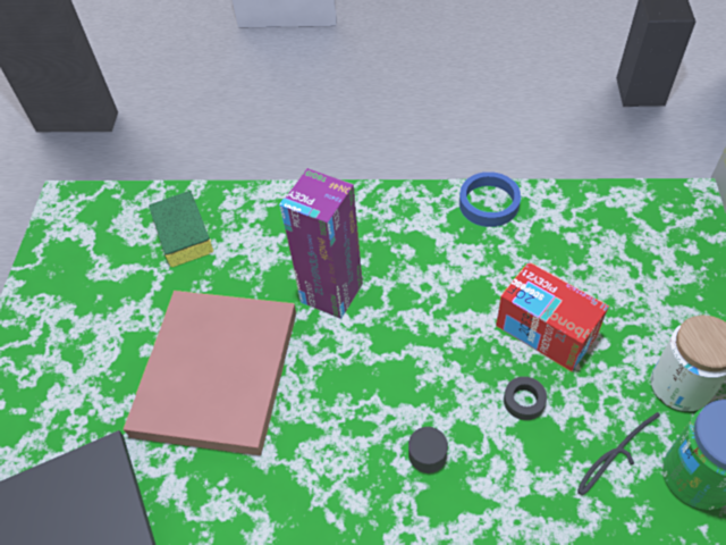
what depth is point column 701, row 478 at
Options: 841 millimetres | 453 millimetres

841 millimetres

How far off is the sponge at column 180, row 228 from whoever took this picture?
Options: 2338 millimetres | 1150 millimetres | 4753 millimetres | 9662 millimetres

1150 millimetres

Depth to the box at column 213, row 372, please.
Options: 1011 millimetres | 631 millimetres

1011 millimetres

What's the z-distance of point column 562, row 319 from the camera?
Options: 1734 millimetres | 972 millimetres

972 millimetres

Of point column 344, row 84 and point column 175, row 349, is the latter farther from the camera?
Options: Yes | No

No

